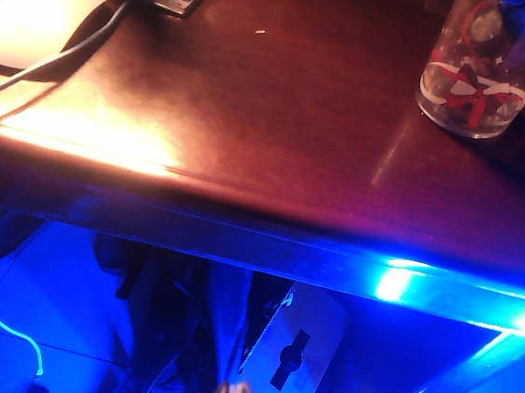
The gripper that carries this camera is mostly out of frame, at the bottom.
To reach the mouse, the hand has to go left.
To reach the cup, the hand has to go right.
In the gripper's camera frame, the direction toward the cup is up.
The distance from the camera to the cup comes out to 25.8 centimetres.
